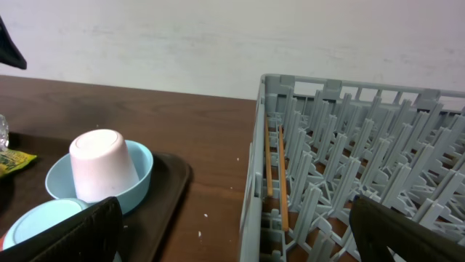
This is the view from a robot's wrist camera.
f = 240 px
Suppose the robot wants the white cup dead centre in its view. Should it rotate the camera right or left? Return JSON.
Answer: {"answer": "left"}
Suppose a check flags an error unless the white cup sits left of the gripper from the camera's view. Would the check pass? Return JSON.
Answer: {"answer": "yes"}
